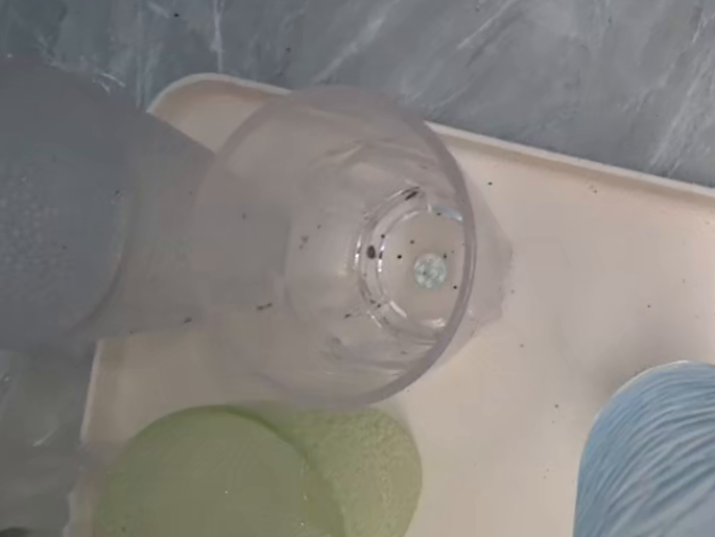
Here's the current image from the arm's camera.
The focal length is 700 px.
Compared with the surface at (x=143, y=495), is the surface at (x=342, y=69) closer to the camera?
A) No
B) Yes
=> A)
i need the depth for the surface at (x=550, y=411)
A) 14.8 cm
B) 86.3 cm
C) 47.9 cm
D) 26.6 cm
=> D)
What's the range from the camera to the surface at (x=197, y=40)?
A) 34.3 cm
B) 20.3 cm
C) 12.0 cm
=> A)
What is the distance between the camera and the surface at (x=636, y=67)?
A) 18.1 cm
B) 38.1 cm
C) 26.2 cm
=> C)
